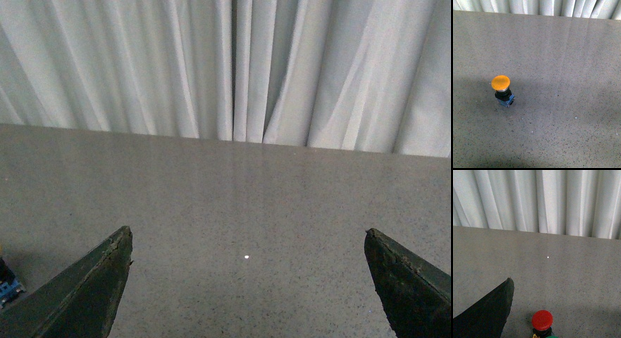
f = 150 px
Shift needed to aim at the red button located at (542,321), excluding any forward motion, in inches? Leave out the unit. Count right and up as positive.
[-1.5, -6.3]

How deep is the red button located at (542,321) relative to the fingertips, in the gripper's pointing direction, in inches? Leave out the unit.
3.3

